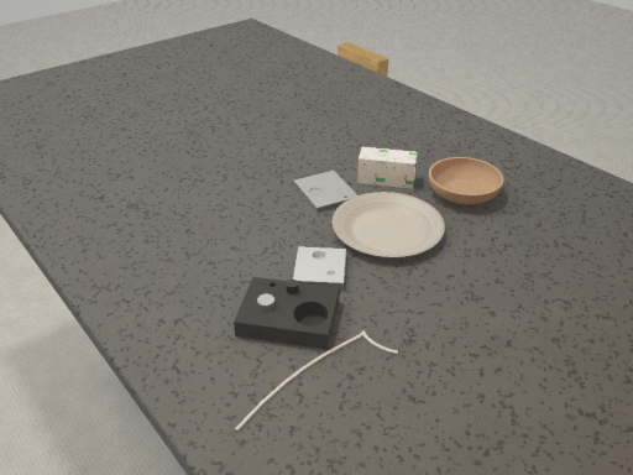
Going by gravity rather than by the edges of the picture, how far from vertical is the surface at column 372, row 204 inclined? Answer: about 65°
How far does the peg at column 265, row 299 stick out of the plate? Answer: about 0.9 cm
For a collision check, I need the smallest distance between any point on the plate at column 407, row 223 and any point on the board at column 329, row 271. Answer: about 0.6 cm
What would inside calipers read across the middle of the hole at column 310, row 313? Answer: about 4.6 cm
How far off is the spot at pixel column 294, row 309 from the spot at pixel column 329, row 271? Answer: about 10.4 cm
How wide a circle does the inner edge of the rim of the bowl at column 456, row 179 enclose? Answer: about 11.7 cm
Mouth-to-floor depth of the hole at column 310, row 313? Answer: about 2.2 cm
